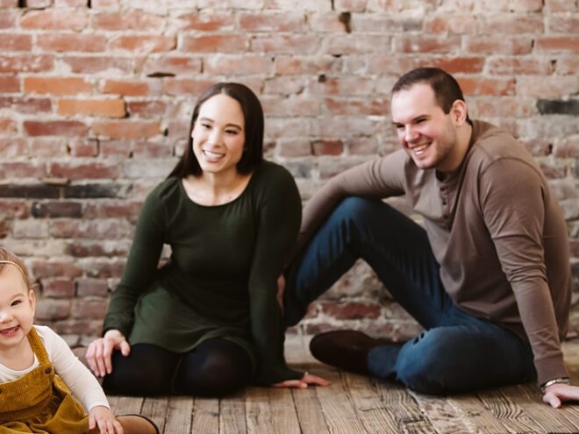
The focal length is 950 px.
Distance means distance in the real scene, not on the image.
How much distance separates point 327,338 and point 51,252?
112 centimetres

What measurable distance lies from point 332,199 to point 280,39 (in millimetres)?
679

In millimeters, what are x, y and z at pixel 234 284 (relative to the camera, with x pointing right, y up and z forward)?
(-173, -213, 2997)

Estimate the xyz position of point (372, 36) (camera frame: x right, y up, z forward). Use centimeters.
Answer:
(30, 66, 350)

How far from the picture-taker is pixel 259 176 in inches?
116

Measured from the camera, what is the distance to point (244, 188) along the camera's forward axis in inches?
116

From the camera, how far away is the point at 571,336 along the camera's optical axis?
3626 millimetres

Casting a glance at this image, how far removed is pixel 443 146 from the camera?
2.78 m

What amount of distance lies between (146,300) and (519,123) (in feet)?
5.08

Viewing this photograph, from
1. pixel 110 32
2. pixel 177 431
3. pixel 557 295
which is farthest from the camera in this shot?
pixel 110 32

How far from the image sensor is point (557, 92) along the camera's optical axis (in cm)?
355

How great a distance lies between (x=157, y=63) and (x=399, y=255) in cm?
114

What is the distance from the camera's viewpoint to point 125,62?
11.4ft

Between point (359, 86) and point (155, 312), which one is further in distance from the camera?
point (359, 86)

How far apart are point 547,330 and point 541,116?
113 centimetres

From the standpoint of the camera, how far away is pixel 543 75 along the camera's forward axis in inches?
139

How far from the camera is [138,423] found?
2311 mm

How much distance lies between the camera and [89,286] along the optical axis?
3.55m

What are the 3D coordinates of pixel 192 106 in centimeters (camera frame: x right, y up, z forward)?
(-36, 41, 349)

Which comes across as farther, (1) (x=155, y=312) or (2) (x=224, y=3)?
(2) (x=224, y=3)

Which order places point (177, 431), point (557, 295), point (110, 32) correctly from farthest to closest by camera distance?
point (110, 32)
point (557, 295)
point (177, 431)

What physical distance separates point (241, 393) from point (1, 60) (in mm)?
1542
